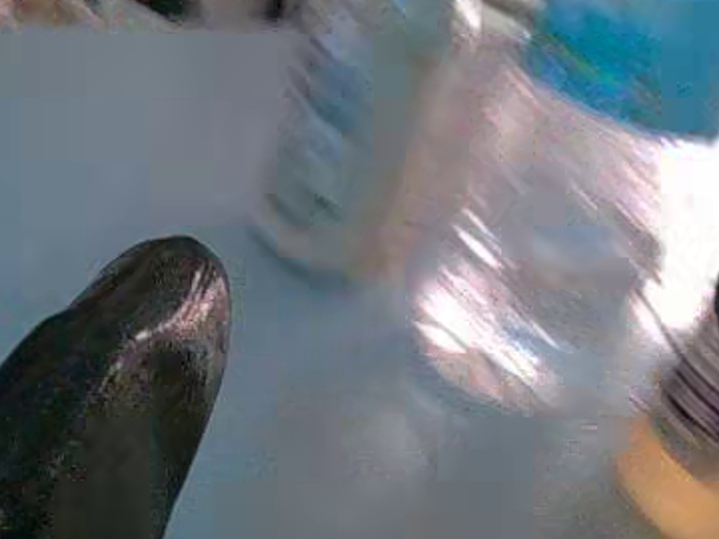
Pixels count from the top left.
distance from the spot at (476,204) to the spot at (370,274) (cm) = 6
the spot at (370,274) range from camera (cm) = 27
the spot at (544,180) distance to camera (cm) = 21
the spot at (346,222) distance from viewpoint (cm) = 26
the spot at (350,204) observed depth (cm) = 25
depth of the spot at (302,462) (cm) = 20
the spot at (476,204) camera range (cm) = 23
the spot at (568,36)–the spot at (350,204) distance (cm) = 9
